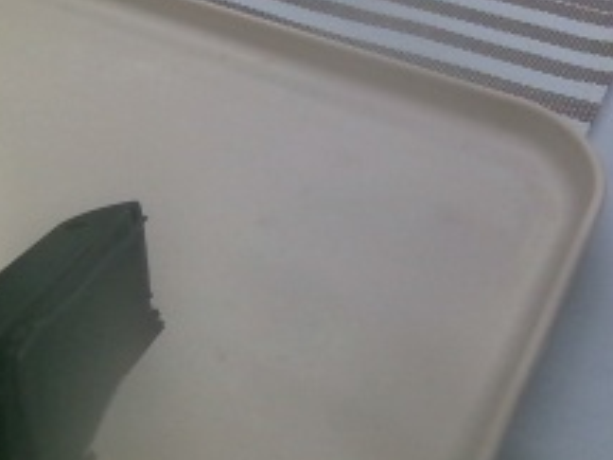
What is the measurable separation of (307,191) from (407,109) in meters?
0.05

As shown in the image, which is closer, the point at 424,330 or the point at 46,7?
the point at 424,330

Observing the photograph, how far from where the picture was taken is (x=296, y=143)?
0.658 feet

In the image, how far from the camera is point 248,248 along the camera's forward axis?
174 mm

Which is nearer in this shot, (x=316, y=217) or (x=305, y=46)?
(x=316, y=217)

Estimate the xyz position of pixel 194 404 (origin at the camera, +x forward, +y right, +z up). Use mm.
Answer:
(147, -25, -40)

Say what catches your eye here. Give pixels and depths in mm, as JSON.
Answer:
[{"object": "tray", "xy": [350, 174], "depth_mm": 189}]

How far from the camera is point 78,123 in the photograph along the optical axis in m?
0.22

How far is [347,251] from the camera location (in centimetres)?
17.0

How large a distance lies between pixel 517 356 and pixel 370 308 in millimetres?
38

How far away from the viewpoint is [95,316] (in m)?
0.08

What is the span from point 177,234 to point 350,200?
0.167 ft

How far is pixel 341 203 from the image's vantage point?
18.2 centimetres

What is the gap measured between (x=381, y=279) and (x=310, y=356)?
28 mm

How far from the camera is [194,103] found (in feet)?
0.71

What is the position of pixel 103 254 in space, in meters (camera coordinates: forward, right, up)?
(0.082, -0.026, -0.003)

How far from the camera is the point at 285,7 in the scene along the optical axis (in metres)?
0.26

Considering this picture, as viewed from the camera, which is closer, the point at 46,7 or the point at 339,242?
the point at 339,242
